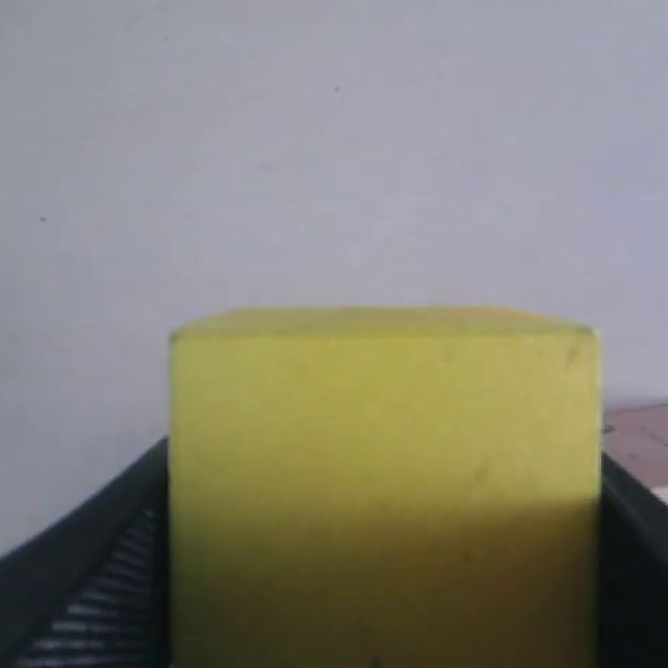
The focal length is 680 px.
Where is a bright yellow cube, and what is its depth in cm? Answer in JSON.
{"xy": [384, 469], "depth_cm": 9.9}
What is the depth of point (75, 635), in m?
0.07
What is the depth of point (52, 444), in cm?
26.8
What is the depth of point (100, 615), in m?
0.07
